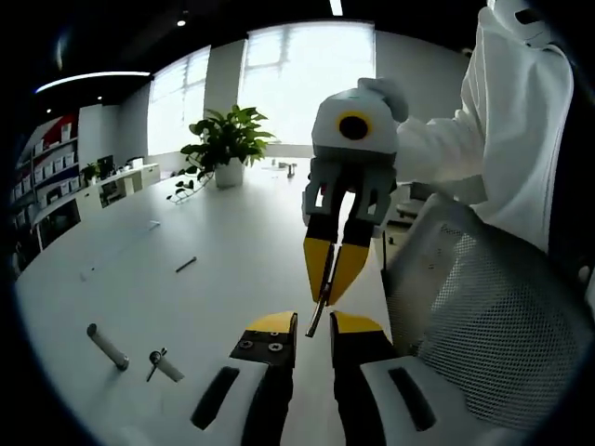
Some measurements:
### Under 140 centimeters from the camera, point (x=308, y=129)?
No.

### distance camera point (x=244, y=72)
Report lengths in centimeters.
199.9

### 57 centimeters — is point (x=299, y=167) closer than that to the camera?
No.

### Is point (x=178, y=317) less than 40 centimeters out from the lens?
Yes.

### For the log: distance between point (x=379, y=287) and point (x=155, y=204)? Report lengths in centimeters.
78.7

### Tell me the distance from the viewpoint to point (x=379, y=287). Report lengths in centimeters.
28.7

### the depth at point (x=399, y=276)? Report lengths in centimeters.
28.9

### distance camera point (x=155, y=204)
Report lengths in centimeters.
58.7

